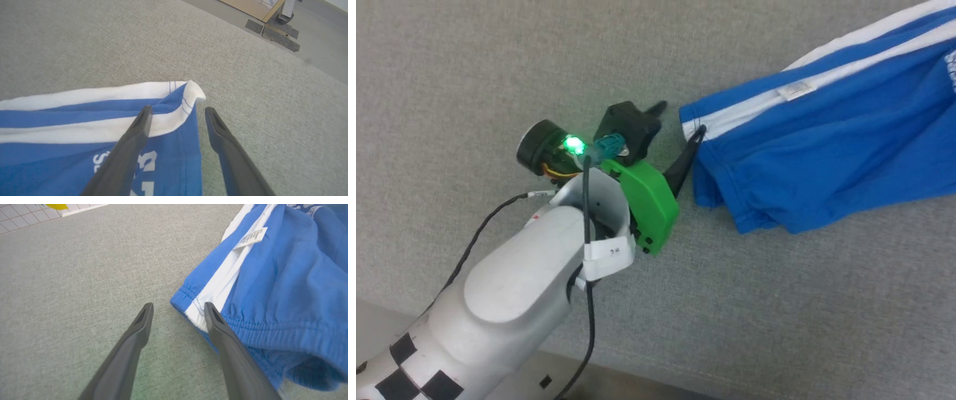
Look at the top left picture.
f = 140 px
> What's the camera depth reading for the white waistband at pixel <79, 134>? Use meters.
0.114
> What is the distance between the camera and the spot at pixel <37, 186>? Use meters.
0.101
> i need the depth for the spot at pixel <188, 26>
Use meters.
0.167
